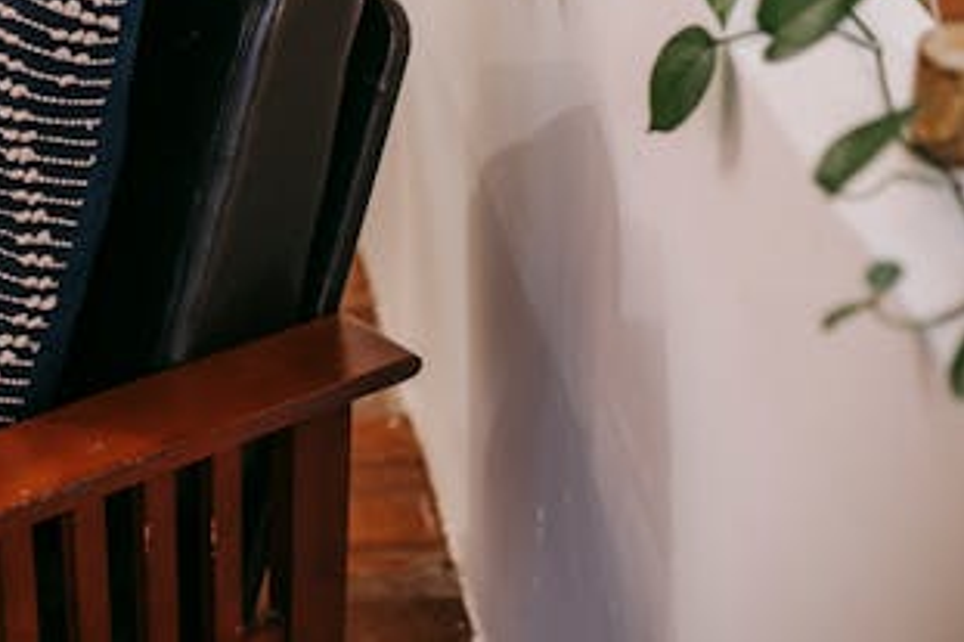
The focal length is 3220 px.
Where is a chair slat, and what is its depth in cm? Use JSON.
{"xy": [224, 544], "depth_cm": 218.3}
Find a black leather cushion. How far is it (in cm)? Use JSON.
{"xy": [196, 72], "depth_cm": 212.9}
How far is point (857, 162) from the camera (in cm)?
168.3
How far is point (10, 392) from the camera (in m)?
2.137
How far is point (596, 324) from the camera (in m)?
2.178
